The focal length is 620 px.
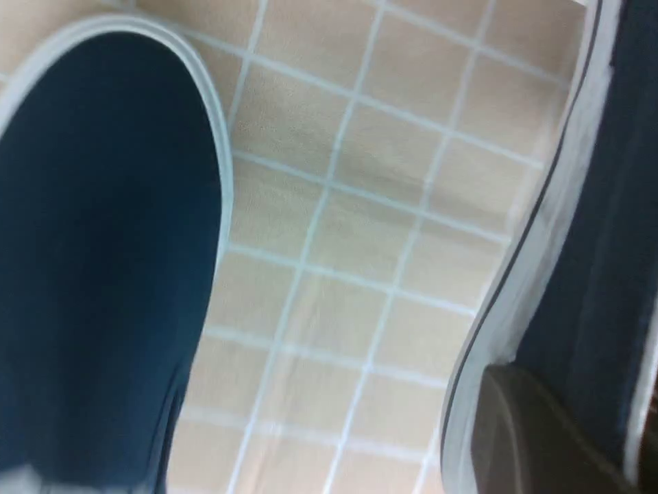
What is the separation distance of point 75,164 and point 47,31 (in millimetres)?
59

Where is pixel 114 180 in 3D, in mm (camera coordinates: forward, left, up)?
(212, 75, 23)

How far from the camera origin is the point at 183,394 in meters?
0.265

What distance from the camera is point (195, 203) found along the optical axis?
22.7 centimetres

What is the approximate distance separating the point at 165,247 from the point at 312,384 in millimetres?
104

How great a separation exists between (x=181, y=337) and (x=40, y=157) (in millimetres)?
85

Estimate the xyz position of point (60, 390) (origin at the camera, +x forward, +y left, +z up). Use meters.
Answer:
(0.220, 0.098, -0.052)

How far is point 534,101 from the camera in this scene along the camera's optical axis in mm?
297

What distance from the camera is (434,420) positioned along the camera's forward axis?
31.1cm

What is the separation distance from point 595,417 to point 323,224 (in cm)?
18.8

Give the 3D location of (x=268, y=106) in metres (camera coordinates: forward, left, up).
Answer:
(0.259, 0.025, 0.059)

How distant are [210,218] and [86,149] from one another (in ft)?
0.167

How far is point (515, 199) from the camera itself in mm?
304

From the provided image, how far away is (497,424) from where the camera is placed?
0.345 feet

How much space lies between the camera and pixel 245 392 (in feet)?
0.915

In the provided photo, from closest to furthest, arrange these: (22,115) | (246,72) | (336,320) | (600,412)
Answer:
(600,412), (22,115), (246,72), (336,320)

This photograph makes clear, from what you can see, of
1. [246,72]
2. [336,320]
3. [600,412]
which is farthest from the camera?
[336,320]

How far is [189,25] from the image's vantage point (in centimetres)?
24.3

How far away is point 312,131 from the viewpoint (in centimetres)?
26.7

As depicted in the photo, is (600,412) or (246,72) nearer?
(600,412)

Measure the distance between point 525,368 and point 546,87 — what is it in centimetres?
22.1

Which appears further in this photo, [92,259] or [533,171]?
[533,171]
